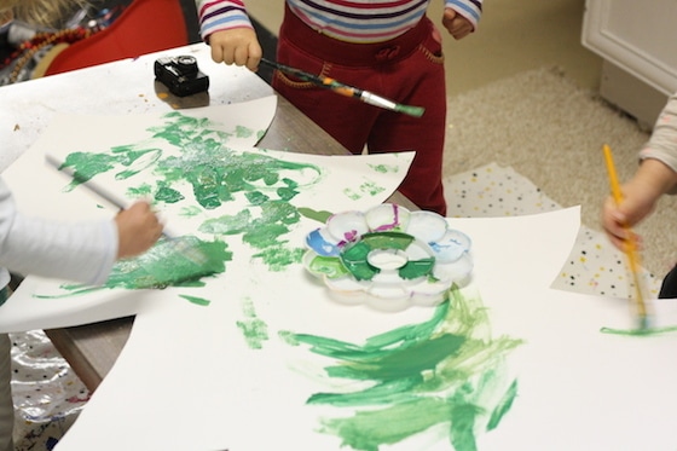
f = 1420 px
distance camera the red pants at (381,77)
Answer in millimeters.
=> 1737 mm or so.
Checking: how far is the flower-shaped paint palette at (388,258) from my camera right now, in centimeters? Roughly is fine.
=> Approximately 144 cm.
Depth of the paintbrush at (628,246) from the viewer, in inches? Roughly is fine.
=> Maybe 56 in.
